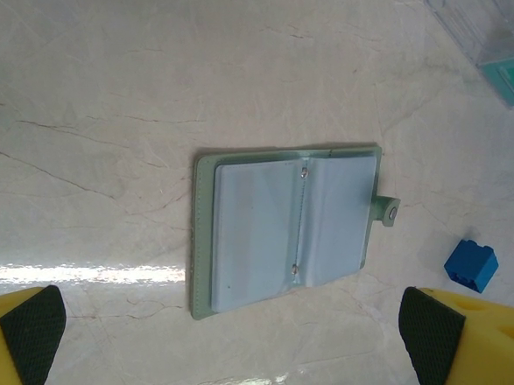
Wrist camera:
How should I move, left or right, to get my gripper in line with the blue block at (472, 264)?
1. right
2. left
1
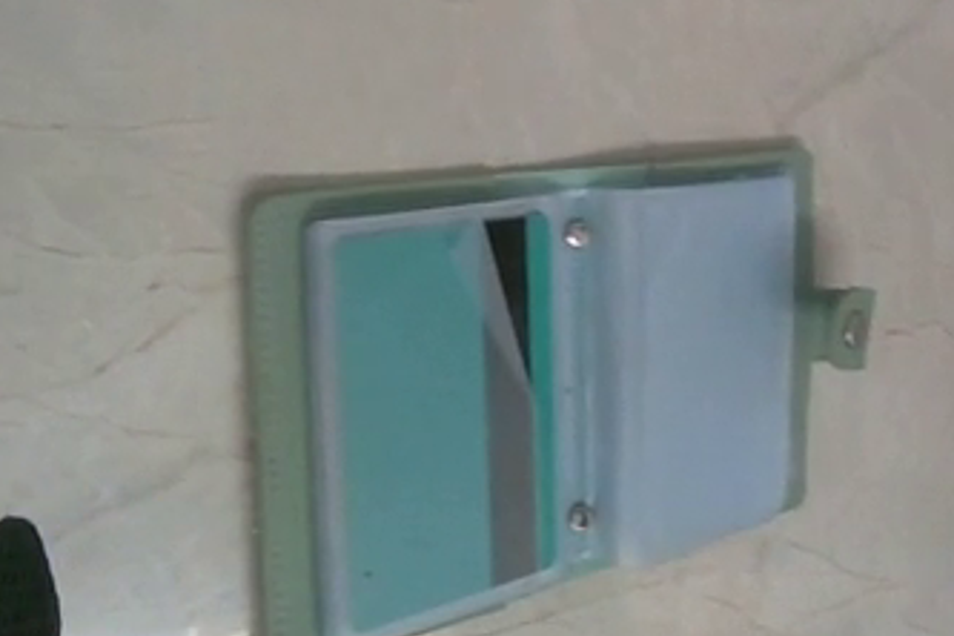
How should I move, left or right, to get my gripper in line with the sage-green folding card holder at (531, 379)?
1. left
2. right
1
